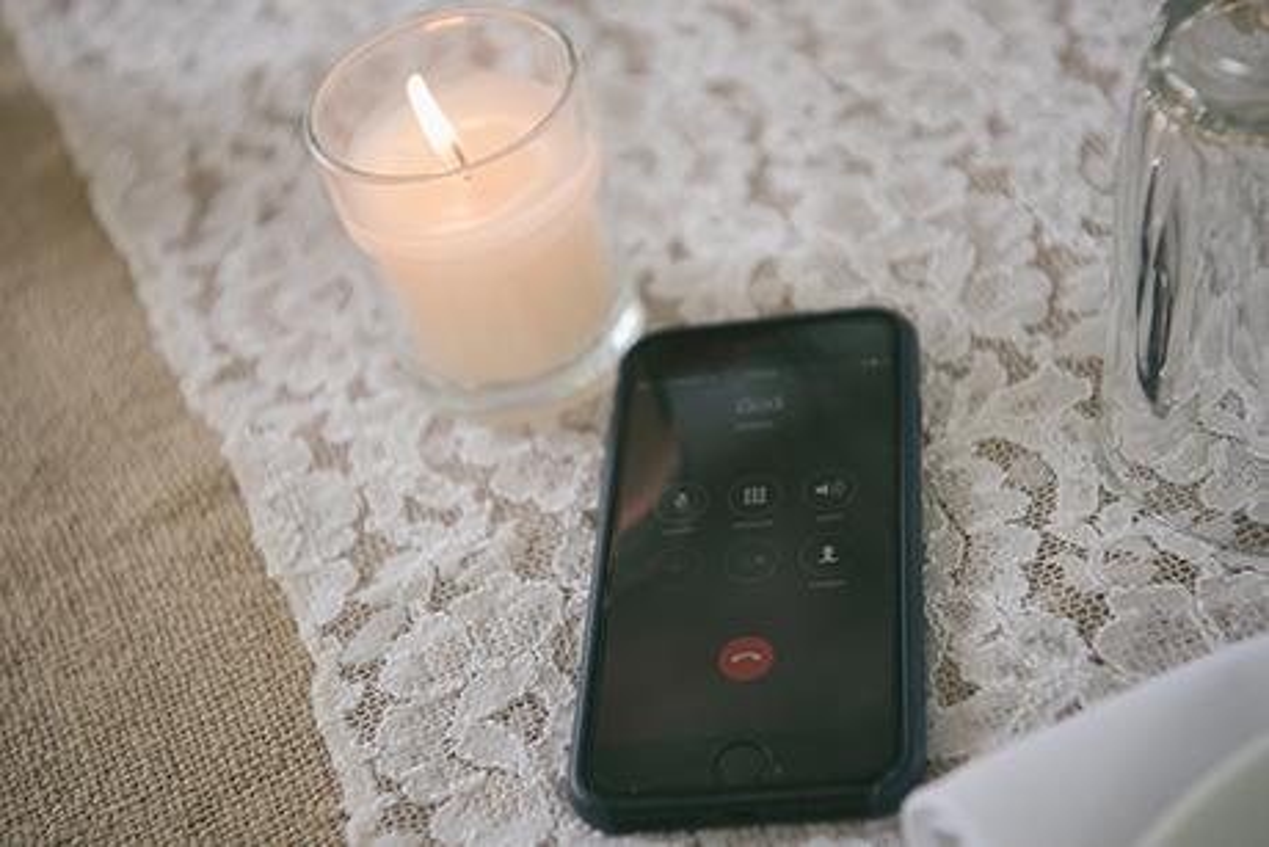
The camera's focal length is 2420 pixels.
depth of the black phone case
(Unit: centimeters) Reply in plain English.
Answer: 56.1 cm, roughly.
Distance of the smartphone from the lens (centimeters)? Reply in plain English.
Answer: Depth: 58.3 cm.
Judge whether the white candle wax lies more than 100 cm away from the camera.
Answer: no
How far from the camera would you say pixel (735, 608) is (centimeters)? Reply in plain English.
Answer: Maybe 57.9 cm.
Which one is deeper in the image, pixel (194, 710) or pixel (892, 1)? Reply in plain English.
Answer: Pixel (892, 1), by depth.
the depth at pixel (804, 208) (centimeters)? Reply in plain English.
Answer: Its depth is about 69.9 cm.
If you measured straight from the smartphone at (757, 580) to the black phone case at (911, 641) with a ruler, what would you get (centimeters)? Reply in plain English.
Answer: Around 4.3 cm.
